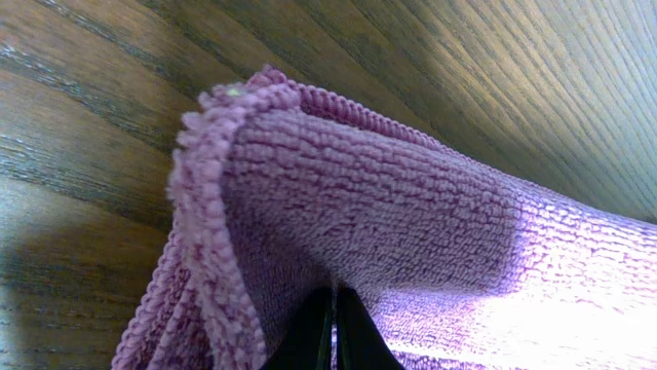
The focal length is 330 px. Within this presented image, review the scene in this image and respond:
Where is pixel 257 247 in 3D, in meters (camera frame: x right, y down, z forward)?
(-0.016, 0.013, 0.072)

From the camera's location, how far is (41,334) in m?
0.07

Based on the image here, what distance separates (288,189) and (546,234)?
80 millimetres

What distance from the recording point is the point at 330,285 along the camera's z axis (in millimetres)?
88

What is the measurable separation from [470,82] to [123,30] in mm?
104

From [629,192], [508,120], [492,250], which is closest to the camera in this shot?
[492,250]

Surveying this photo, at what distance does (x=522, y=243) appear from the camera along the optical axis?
97mm

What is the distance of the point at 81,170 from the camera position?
0.06 meters

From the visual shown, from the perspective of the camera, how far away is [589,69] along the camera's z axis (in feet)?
0.52

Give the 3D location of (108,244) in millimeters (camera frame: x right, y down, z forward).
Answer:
(-47, 12, 69)

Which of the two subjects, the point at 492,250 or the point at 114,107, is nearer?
the point at 114,107

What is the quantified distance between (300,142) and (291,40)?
0.096ft

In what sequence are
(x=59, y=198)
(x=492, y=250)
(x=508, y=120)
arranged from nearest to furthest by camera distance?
(x=59, y=198) → (x=492, y=250) → (x=508, y=120)

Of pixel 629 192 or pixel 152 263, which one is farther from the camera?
pixel 629 192

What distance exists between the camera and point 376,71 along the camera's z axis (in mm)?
95

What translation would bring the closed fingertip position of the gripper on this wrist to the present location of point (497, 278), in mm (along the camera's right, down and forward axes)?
(52, -5, 6)

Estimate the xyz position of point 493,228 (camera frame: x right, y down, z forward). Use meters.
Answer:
(0.044, 0.012, 0.091)

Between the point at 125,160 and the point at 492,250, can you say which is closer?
the point at 125,160

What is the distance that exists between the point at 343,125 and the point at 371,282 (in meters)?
0.04

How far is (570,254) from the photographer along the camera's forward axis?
10.5cm

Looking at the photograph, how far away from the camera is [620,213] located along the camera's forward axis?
21.8 centimetres

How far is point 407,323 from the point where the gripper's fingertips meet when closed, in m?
0.03

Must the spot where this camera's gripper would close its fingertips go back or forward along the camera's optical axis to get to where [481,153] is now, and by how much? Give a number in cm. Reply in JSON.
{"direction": "forward", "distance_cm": 3.3}

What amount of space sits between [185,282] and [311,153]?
3.7cm

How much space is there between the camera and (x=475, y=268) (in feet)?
0.32

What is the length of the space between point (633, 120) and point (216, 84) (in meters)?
0.24

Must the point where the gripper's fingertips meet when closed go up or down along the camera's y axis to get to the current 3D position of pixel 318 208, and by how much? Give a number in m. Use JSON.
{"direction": "up", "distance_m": 0.029}
